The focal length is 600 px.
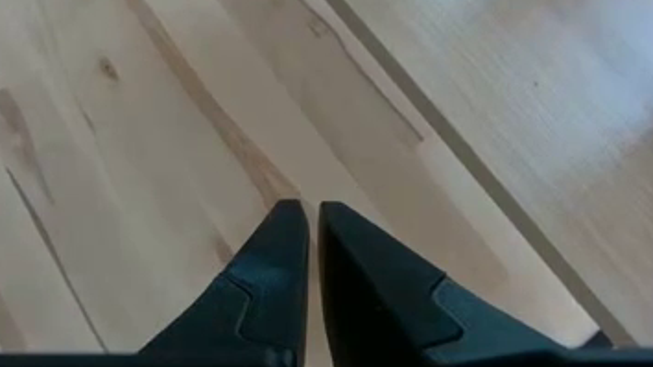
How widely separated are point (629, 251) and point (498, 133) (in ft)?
0.201

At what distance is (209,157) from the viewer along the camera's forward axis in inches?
14.44

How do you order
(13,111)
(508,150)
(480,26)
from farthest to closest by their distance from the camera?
(13,111) → (480,26) → (508,150)

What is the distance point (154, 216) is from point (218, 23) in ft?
0.475

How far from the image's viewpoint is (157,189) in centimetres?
35.3

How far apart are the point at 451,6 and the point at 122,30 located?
0.233m

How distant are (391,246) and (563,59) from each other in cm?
20.0

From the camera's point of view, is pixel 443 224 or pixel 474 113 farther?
pixel 443 224

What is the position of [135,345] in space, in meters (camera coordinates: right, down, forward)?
(-0.103, 0.087, 0.321)

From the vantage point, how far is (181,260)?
341 millimetres

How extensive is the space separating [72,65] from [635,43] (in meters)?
0.317

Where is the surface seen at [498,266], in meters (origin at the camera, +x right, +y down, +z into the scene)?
(0.102, 0.049, 0.376)

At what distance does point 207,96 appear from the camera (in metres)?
0.381

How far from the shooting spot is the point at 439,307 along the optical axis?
0.070 metres

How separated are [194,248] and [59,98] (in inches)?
5.12

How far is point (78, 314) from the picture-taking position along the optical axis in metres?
0.320

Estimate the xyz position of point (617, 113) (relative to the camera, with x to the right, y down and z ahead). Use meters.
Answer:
(0.116, -0.029, 0.250)

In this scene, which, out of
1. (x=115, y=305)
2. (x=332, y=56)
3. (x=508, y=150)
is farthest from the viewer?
(x=332, y=56)

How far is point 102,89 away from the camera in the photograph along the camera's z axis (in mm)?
370

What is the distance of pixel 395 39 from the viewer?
0.245 metres

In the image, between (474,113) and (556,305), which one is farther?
(556,305)

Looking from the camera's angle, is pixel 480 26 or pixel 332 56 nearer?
pixel 480 26

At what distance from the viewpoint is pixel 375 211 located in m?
0.374
